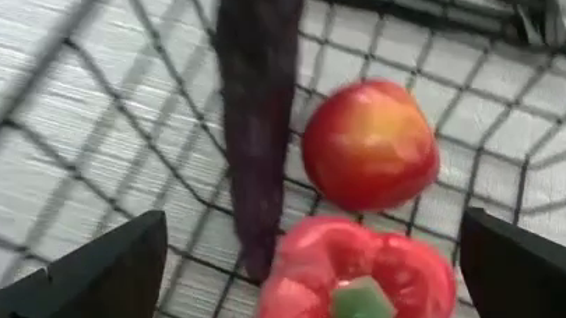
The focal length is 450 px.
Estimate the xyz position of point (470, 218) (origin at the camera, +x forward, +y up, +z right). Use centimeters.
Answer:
(10.5, -1.4, 4.3)

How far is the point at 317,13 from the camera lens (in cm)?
28.8

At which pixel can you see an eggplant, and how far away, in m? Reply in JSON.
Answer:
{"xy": [256, 64], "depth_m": 0.184}

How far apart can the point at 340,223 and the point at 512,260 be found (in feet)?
0.23

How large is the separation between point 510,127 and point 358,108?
11.8 centimetres

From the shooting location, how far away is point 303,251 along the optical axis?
15.2 centimetres

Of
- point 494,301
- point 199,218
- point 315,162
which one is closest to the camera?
point 494,301

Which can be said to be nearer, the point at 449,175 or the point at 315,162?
the point at 315,162

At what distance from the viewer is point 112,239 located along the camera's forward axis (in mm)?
87

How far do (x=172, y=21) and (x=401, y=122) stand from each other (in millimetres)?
167

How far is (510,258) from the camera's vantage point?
0.290ft

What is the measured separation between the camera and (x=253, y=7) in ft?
0.57

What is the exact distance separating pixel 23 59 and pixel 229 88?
0.514 ft

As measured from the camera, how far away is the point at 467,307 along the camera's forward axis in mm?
215

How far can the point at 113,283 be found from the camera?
0.251 ft

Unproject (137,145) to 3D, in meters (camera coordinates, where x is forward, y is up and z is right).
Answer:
(0.248, 0.007, -0.079)

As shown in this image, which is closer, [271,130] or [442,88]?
[271,130]

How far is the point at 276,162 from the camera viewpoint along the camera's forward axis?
0.668ft
